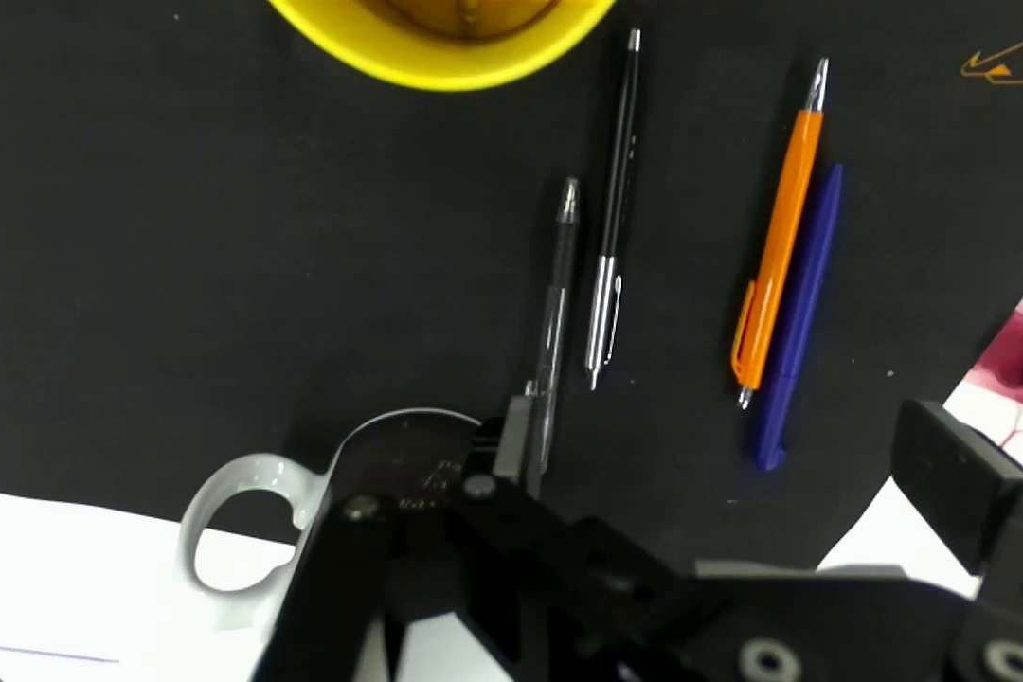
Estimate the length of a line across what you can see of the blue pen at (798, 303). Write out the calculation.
Actual span ≈ 13.3 cm
Edge pixels: (762, 469), (827, 174)
Apparent span = √((827 - 762)² + (469 - 174)²) = 302 px
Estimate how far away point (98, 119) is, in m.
0.214
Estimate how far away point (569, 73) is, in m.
0.221
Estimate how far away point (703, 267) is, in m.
0.258
